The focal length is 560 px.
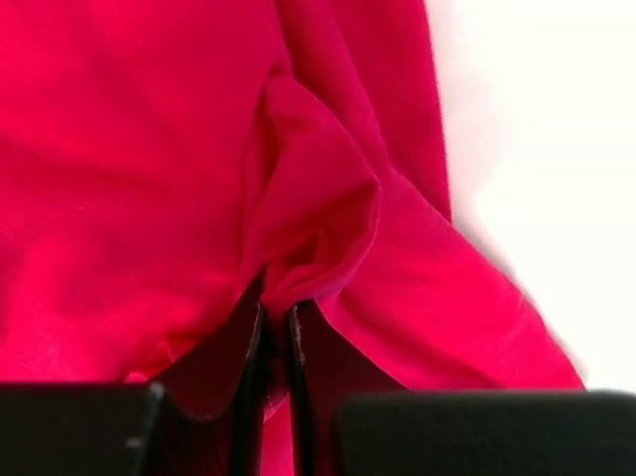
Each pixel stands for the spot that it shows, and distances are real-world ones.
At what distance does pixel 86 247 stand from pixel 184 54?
0.185 feet

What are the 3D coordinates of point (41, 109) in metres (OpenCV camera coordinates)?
(-0.066, -0.030, 0.126)

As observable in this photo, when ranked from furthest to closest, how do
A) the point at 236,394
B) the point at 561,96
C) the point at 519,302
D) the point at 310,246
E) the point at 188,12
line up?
1. the point at 519,302
2. the point at 561,96
3. the point at 310,246
4. the point at 188,12
5. the point at 236,394

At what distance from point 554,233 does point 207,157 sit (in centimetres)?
14.6

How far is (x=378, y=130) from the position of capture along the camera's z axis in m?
0.153

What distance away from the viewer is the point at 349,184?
0.143 metres

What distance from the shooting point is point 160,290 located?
153 mm

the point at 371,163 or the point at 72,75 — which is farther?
the point at 371,163

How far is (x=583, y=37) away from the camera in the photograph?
17.6cm

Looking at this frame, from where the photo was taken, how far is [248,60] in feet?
0.427

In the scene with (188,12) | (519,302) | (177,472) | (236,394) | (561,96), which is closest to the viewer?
(177,472)

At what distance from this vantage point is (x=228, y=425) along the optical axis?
0.199 ft

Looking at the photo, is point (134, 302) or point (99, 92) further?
point (134, 302)

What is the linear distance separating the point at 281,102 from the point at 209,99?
1.8cm

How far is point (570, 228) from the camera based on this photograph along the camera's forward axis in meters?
0.221

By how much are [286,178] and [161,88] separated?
0.122 ft

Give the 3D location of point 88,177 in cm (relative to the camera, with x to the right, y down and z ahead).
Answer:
(-5.8, -1.5, 13.5)

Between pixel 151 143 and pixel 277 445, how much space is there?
0.094 metres

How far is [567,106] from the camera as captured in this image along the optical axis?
18.9 centimetres

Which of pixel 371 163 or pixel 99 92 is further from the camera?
pixel 371 163

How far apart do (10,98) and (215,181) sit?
5.2 cm

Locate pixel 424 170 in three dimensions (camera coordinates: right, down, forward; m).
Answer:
(0.032, -0.020, 0.168)

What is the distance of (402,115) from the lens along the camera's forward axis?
0.515 ft
